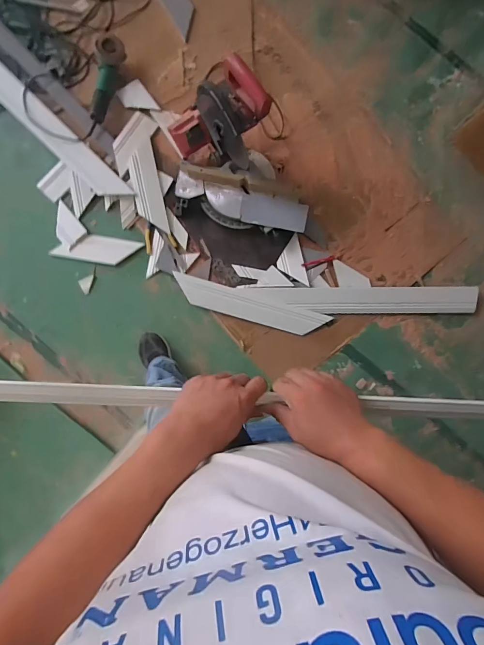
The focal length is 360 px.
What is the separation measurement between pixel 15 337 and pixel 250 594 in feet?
4.64

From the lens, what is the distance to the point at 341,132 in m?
1.42

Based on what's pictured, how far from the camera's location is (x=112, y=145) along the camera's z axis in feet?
4.39

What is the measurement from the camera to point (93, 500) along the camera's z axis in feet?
1.18

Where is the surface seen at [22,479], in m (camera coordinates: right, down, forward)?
(-0.804, 0.576, 1.330)

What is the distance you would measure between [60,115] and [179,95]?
44.4 cm

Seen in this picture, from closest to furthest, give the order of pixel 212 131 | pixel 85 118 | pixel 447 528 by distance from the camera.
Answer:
pixel 447 528 < pixel 212 131 < pixel 85 118

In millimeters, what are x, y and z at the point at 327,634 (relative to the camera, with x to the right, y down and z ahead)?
(44, 159, 185)

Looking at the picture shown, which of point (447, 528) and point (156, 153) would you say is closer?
point (447, 528)

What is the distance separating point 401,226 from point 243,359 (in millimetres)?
782

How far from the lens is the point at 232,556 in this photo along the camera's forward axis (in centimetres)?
25.9

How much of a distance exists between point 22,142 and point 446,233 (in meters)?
1.62

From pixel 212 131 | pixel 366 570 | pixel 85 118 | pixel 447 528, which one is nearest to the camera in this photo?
pixel 366 570

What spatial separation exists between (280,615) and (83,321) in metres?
1.32

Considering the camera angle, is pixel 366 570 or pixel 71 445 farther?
pixel 71 445

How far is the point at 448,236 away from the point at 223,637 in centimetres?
150.1

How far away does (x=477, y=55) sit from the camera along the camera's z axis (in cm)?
146.4

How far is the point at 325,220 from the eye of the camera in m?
1.36

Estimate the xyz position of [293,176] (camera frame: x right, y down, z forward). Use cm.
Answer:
(19.5, -55.3, 137.8)

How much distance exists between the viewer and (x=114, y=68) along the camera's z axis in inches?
52.32

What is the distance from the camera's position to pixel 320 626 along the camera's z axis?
189 mm

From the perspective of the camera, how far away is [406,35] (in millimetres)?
1424

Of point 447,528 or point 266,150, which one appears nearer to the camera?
point 447,528
